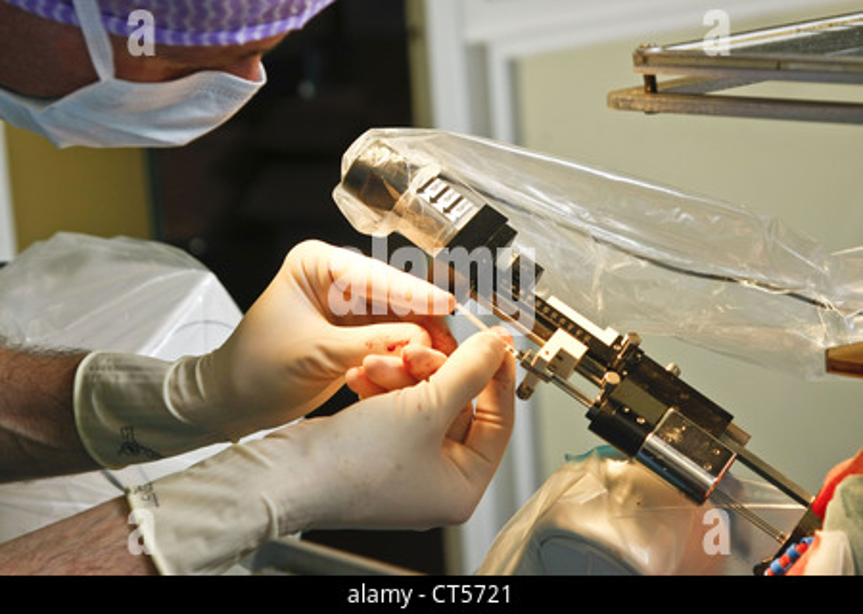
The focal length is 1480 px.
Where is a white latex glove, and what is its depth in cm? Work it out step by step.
Position in the image: (340, 467)
Edges: (144, 540), (513, 405)
Size in the image = sqrt((513 - 144)^2 + (540 - 405)^2) = 393 px
Actual size ≈ 21.3 cm
Distance = focal length * actual size / size in the image = 1480 * 21.3 / 393 = 80.2 cm
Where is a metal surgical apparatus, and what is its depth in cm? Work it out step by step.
Position in the image: (562, 334)
Edges: (359, 154), (796, 538)
Size in the image = sqrt((796 - 359)^2 + (538 - 154)^2) = 582 px
Actual size ≈ 31.2 cm
Distance = focal length * actual size / size in the image = 1480 * 31.2 / 582 = 79.3 cm
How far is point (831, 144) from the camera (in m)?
1.11
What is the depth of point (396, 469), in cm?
80.2
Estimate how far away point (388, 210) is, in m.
0.83
